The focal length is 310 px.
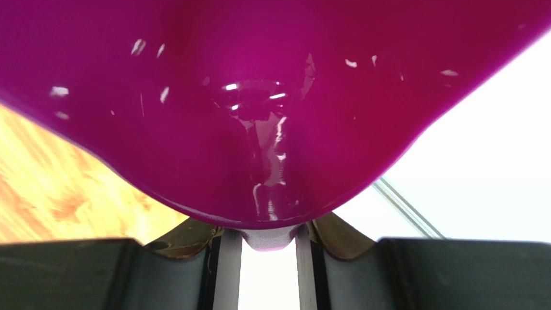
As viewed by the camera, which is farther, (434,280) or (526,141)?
(526,141)

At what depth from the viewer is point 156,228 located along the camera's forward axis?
531 millimetres

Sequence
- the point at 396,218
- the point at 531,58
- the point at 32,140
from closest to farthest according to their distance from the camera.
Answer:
the point at 32,140, the point at 531,58, the point at 396,218

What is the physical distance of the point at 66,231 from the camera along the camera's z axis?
42.4cm

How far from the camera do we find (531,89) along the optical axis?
460 mm

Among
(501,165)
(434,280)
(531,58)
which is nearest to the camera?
(434,280)

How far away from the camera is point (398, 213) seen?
0.73 meters

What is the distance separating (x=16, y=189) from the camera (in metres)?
0.34

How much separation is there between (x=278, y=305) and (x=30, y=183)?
441mm

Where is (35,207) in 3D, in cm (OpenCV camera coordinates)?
(-29.2, 6.3, 37.1)

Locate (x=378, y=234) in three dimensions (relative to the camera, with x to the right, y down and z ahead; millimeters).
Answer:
(231, 177, 700)

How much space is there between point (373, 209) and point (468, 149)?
25.5 cm

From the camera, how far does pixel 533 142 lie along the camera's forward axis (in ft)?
1.57

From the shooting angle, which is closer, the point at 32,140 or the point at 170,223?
the point at 32,140

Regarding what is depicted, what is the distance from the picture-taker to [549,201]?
0.49 meters

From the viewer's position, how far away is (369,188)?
786 millimetres

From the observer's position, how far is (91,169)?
1.252ft

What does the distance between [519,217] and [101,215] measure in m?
0.67

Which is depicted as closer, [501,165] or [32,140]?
[32,140]

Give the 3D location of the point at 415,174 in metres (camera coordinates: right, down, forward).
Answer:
(0.311, 0.044, 0.689)

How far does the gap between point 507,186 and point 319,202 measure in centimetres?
59.7

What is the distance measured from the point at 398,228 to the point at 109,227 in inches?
23.05

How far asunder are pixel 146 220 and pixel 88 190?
4.94 inches
